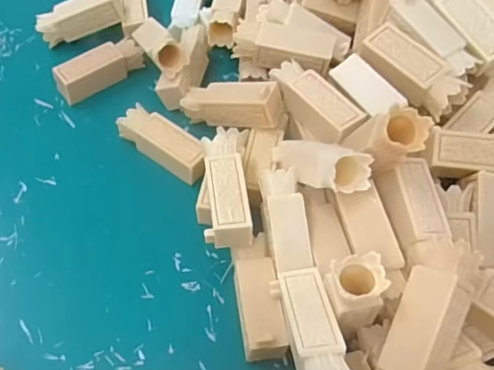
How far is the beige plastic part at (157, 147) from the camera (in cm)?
30.9
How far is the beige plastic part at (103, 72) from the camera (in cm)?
34.6
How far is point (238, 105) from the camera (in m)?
0.297
